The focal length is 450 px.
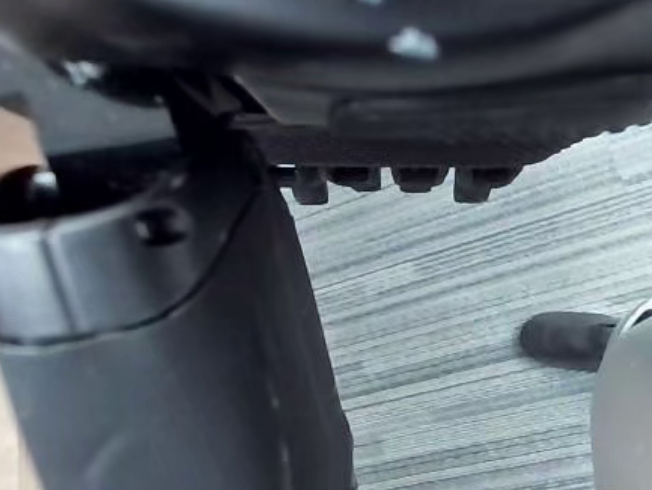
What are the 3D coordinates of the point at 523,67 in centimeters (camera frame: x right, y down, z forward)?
(2.1, -1.9, 4.9)

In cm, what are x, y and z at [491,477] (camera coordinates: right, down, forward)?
(19.6, 27.4, 51.0)

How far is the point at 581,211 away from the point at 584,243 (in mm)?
39

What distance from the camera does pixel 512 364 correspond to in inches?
20.80

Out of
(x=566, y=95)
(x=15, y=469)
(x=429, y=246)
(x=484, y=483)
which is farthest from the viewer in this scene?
(x=15, y=469)

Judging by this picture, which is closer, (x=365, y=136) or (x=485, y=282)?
(x=365, y=136)

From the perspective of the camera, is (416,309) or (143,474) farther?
(416,309)

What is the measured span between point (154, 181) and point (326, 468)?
0.052 m

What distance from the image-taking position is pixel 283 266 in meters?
0.069

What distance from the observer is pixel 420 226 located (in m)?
0.610

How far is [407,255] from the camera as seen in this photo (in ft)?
1.997

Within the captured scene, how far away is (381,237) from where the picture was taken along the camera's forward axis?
628 mm

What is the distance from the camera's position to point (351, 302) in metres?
0.624

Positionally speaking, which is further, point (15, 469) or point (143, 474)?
point (15, 469)

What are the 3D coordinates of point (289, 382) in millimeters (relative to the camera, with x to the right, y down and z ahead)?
(-5, 20, 66)

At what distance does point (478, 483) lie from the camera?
20.25 inches

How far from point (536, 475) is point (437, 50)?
57.6cm

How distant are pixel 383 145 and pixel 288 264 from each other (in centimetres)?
2.3

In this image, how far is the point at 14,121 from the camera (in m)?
0.509

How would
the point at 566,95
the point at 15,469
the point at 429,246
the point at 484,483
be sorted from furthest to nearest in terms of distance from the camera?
the point at 15,469 → the point at 429,246 → the point at 484,483 → the point at 566,95

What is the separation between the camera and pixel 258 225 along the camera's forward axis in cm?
6.2

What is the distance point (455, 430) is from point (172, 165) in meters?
0.568

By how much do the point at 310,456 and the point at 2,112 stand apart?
1.835 feet
